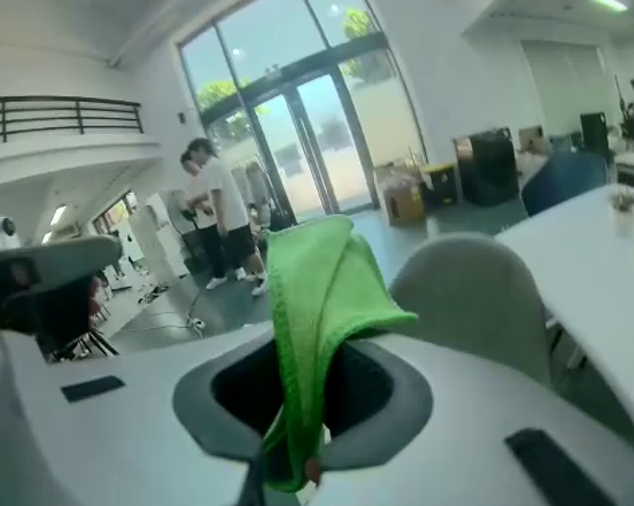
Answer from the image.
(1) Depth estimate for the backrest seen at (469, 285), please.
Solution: Maybe 33.9 cm.
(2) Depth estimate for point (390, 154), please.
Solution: Maybe 269.5 cm.
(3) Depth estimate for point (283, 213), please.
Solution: Maybe 310.2 cm.
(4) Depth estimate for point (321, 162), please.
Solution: Maybe 291.6 cm.
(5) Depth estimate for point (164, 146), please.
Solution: Maybe 272.8 cm.
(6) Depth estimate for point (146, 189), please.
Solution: Maybe 314.8 cm.
